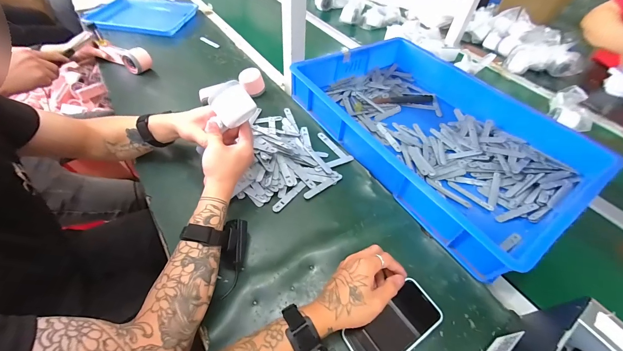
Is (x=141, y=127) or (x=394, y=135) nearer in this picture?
(x=141, y=127)

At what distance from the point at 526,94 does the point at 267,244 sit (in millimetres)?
991

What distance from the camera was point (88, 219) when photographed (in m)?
0.725

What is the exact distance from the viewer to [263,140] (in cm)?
57.1

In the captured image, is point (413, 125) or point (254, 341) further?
point (413, 125)

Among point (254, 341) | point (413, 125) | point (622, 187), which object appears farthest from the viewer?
point (622, 187)

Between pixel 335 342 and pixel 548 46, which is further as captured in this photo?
pixel 548 46

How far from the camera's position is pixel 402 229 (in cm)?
49.2

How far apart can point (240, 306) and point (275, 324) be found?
0.083 meters

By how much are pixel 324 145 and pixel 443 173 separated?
0.850ft

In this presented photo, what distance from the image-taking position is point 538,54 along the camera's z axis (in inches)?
33.69

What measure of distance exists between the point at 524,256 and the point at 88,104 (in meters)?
1.413

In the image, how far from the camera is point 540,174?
567mm

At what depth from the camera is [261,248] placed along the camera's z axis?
466 mm

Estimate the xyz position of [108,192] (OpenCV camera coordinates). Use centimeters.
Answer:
(-56.5, 4.6, 75.1)

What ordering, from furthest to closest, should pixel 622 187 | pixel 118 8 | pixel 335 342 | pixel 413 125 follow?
pixel 118 8, pixel 622 187, pixel 413 125, pixel 335 342

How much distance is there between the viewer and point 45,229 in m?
0.336

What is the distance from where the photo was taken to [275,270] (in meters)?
0.440

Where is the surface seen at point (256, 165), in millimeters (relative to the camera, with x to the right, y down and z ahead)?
(-111, -20, 546)

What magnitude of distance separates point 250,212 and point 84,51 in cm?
67.7

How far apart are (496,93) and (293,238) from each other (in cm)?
64.7

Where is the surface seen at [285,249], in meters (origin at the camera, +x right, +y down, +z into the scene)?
(-0.045, 0.128, 0.467)

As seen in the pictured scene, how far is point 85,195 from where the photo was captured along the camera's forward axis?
71.6 cm
